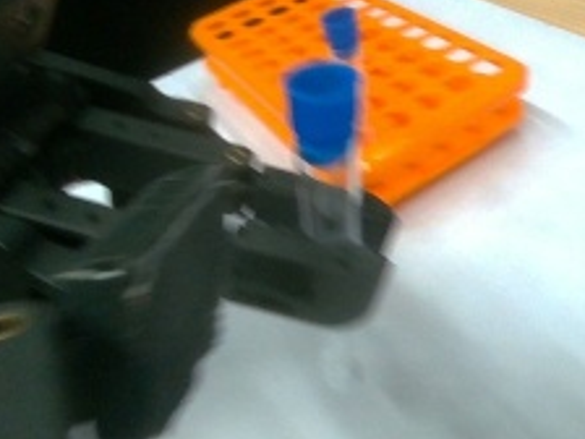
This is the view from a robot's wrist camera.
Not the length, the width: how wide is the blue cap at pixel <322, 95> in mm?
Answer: 14
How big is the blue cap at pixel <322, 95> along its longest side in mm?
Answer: 23
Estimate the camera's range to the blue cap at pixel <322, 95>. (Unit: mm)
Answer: 121
